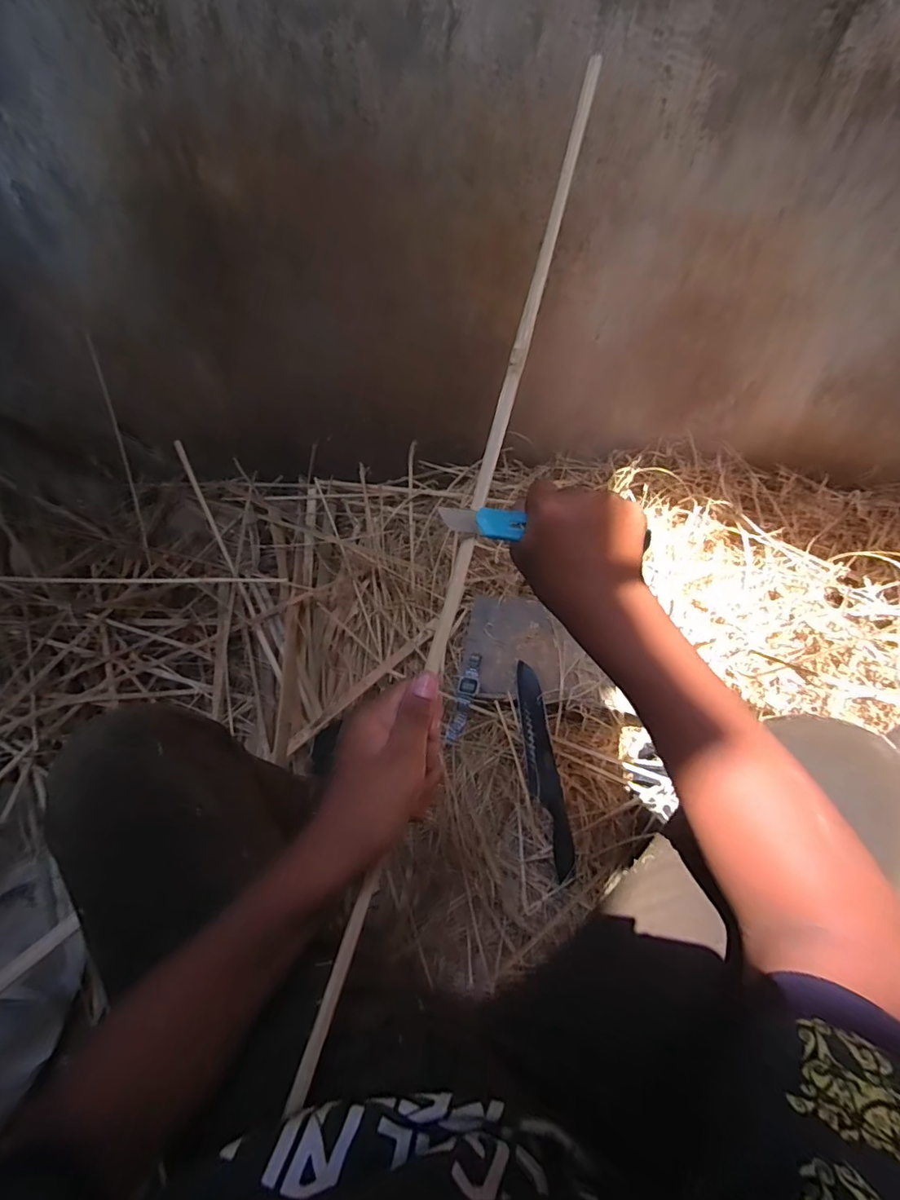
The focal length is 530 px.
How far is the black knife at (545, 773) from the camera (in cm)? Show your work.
Opposite edges: (518, 661), (565, 883)
True span parallel to the image plane ~ 32.7 cm
Apparent span = sqrt((565 - 518)**2 + (883 - 661)**2) = 227 px
Distance = focal length * true span / apparent span = 530 * 32.7 / 227 = 76.3 cm
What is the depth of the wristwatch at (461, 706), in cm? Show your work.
Opposite edges: (475, 653), (450, 746)
True span parallel to the image plane ~ 15.1 cm
Apparent span = sqrt((475 - 450)**2 + (746 - 653)**2) = 96 px
Distance = focal length * true span / apparent span = 530 * 15.1 / 96 = 83.4 cm
